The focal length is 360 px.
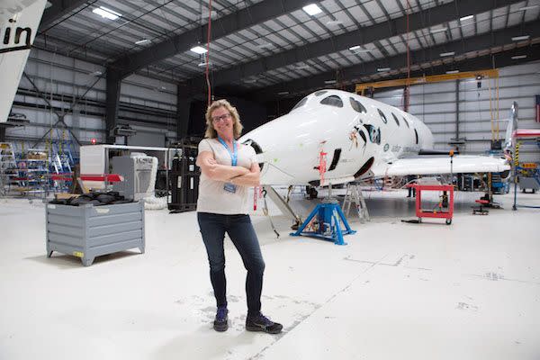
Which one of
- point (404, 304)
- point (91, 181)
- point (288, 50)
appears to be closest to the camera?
point (404, 304)

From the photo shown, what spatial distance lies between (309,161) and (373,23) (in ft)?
51.3

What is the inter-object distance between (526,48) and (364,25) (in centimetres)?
1431

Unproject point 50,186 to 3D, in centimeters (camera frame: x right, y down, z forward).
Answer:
(-1169, 36, 1919)

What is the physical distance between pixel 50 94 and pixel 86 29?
19.0ft

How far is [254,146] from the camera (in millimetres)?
5340

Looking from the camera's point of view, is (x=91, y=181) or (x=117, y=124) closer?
(x=91, y=181)

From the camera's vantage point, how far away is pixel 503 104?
27.5 metres

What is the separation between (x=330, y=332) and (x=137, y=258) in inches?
130

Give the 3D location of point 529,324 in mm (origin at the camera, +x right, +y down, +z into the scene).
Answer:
(2101, 1169, 2910)

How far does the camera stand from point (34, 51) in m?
21.4

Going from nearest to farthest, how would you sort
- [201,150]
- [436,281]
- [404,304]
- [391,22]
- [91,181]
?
[201,150] → [404,304] → [436,281] → [91,181] → [391,22]

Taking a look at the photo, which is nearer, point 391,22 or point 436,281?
point 436,281

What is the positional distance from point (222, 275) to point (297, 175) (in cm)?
361

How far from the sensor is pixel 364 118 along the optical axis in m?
7.86

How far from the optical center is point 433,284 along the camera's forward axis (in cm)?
392

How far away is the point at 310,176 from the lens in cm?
662

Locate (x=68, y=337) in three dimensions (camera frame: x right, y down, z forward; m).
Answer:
(-1.50, 1.18, 2.69)

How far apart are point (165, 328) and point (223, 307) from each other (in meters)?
0.49

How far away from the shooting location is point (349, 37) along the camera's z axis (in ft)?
65.5

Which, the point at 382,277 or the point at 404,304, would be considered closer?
the point at 404,304

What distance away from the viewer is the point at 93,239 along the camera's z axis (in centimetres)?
477

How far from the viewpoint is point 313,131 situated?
20.9 ft
